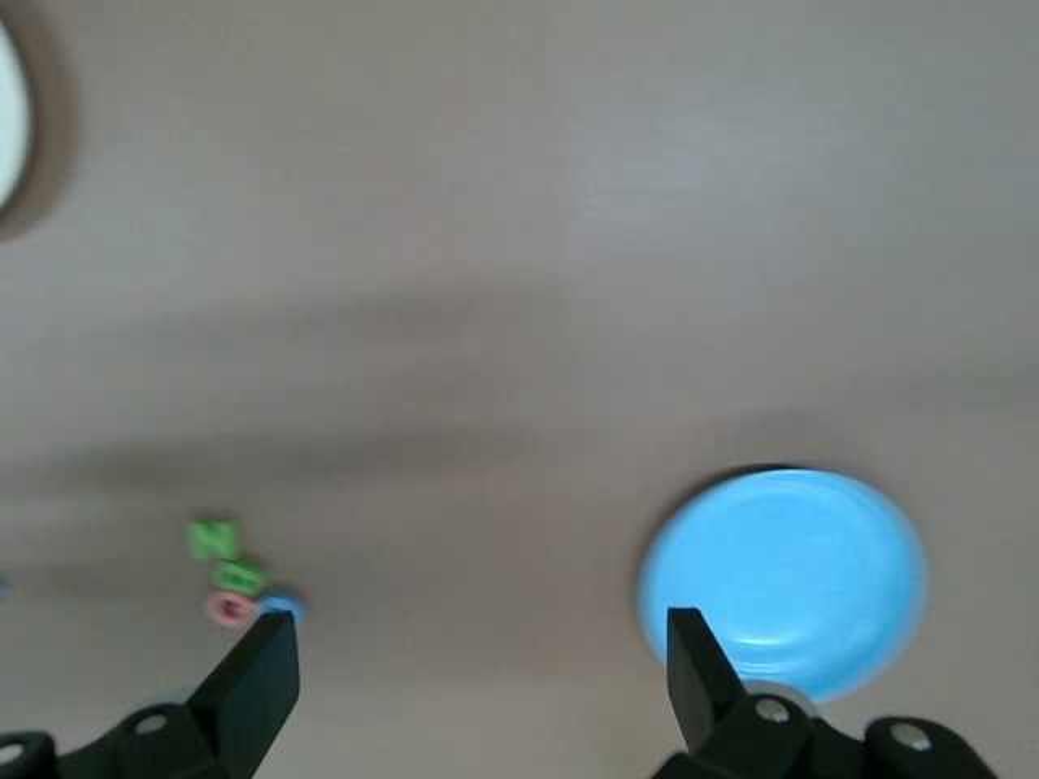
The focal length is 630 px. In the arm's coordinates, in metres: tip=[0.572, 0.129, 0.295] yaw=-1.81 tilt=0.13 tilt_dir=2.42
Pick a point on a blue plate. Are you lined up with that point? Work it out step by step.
Blue plate: pixel (802, 567)
Going straight down, the gripper lands at: (528, 381)
Error right in the picture ≈ 0.208 m
Error up in the picture ≈ -0.145 m
Picture right, in the arm's axes = (cos(yaw), sin(yaw)) = (cos(-1.81), sin(-1.81)) = (-0.237, -0.972)
Picture up, in the arm's axes = (-sin(yaw), cos(yaw)) = (0.972, -0.237)
Move = error right × picture right + error up × picture up = 0.208 × (-0.237, -0.972) + (-0.145) × (0.972, -0.237) = (-0.190, -0.168) m
New position = tip + move = (0.572, 0.129) + (-0.190, -0.168) = (0.382, -0.039) m
Distance to move = √((-0.190)² + (-0.168)²) = 0.254 m
Lined up (within 0.02 m)? 0.254 ≥ 0.02, so no
